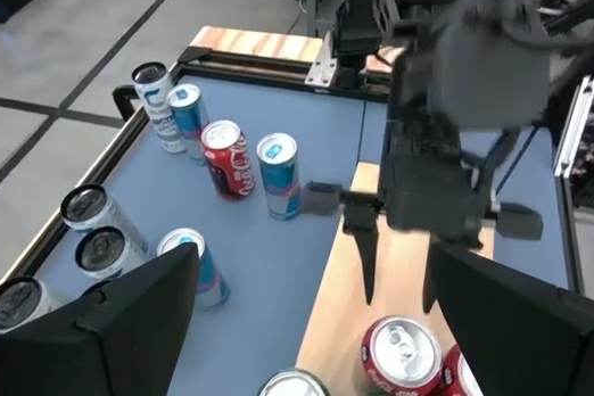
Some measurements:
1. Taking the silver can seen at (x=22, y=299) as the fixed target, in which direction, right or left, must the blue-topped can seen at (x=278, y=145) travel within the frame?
left
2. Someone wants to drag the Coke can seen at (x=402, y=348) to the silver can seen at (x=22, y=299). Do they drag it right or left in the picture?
left
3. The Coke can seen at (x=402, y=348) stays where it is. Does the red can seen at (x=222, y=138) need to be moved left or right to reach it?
right
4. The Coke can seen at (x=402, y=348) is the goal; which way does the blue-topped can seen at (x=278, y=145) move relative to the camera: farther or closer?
closer
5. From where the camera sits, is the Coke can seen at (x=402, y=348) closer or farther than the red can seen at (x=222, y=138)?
closer
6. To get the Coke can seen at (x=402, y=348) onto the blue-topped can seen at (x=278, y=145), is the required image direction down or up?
up
